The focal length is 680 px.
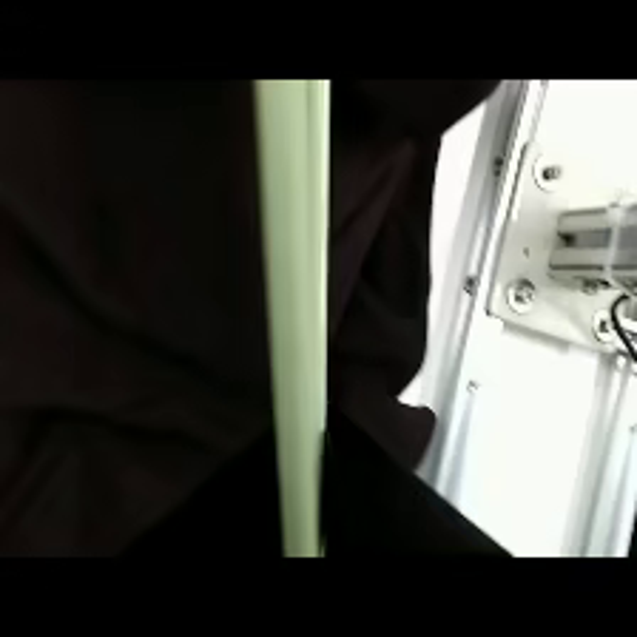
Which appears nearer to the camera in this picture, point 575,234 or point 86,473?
point 86,473

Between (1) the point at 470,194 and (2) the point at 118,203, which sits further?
(1) the point at 470,194

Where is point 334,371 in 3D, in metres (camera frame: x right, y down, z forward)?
(0.018, 0.020, 0.328)

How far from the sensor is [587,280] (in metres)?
0.38

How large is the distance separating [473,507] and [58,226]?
0.27 meters

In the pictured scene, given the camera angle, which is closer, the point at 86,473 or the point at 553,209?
the point at 86,473

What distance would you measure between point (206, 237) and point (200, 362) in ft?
0.17

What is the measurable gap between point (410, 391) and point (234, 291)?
0.435 ft

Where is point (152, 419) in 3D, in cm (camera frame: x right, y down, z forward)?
(-5.8, 3.6, 27.4)

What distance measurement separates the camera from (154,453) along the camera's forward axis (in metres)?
0.28

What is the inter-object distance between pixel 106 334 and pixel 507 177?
0.24 m

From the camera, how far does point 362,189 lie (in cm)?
32.1

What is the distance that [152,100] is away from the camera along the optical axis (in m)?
0.27

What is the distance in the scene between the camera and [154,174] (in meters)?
0.27

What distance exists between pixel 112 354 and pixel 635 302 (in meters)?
0.33

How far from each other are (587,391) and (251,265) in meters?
0.26

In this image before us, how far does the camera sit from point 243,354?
279mm

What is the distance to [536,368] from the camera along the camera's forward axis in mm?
402

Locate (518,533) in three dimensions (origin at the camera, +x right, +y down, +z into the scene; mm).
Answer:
(132, 121, 405)

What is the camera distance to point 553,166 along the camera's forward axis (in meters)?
0.40

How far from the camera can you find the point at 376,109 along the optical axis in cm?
31.7
